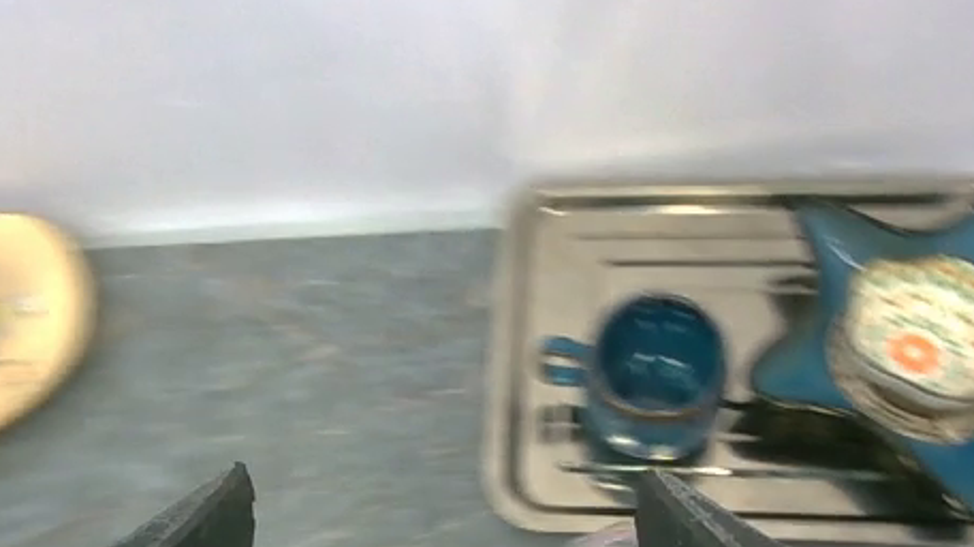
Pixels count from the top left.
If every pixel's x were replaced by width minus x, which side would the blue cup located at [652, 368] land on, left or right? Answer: Left.
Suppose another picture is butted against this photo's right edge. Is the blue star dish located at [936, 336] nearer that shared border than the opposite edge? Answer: Yes.
